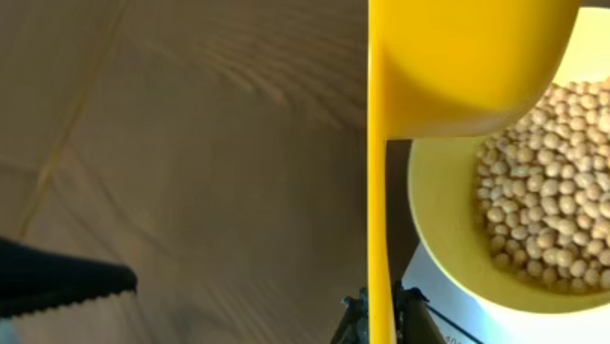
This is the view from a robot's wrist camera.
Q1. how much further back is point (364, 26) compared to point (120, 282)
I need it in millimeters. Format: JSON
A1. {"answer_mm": 175}

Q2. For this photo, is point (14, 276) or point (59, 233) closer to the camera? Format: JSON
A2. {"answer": "point (14, 276)"}

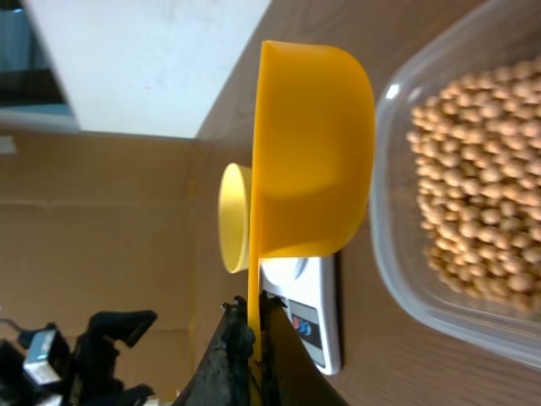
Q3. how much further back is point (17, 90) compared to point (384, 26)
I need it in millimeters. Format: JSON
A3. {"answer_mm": 646}

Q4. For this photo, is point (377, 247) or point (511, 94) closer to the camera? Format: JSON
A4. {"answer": "point (511, 94)"}

